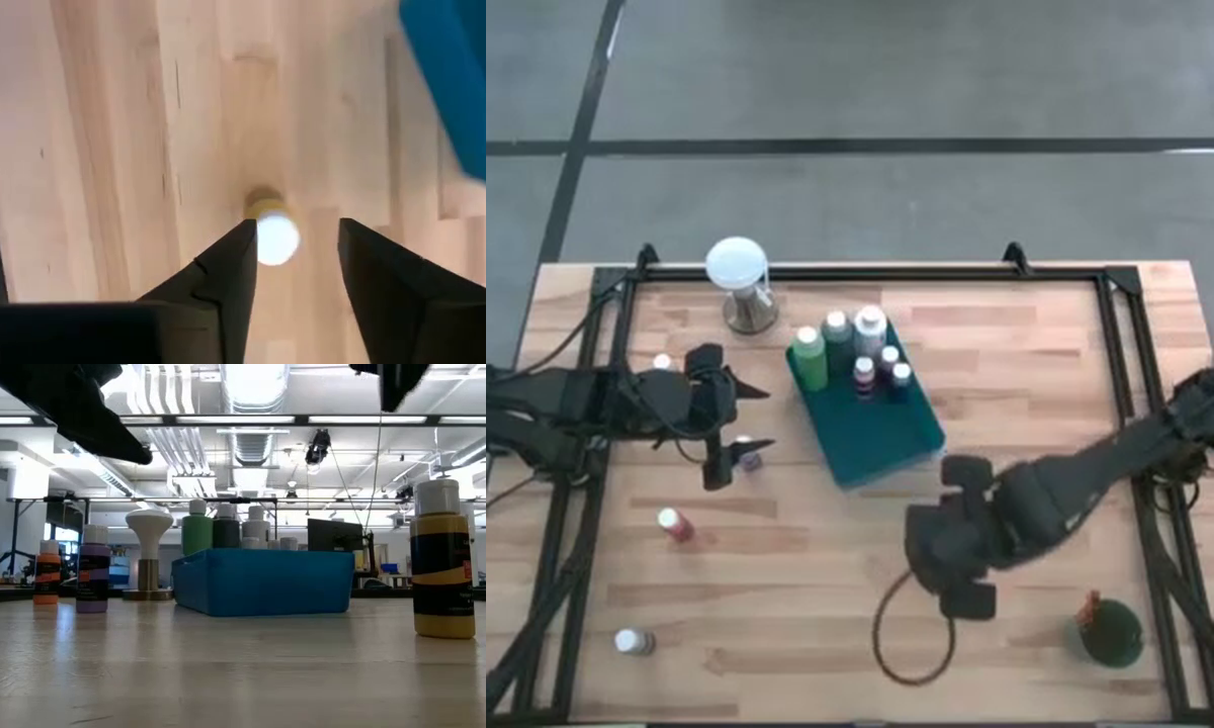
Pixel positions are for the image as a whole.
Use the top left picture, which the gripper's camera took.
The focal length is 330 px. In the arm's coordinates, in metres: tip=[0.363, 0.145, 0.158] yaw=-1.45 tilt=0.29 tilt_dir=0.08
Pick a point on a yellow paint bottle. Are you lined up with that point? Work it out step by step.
Yellow paint bottle: at (274, 234)
Where the gripper would land: (284, 189)
Error right in the picture ≈ -0.009 m
Error up in the picture ≈ -0.014 m
Picture right, in the arm's axes = (cos(yaw), sin(yaw)) = (cos(-1.45), sin(-1.45)) = (0.121, -0.993)
Picture up, in the arm's axes = (-sin(yaw), cos(yaw)) = (0.993, 0.121)
Move = error right * picture right + error up * picture up = -0.009 * (0.121, -0.993) + (-0.014) * (0.993, 0.121) = (-0.015, 0.007) m
Goal = tip + move = (0.363, 0.145) + (-0.015, 0.007) = (0.348, 0.152) m
Distance to move = sqrt((-0.015)^2 + 0.007^2) = 0.017 m
Lined up (within 0.02 m)? 0.017 < 0.02, so yes
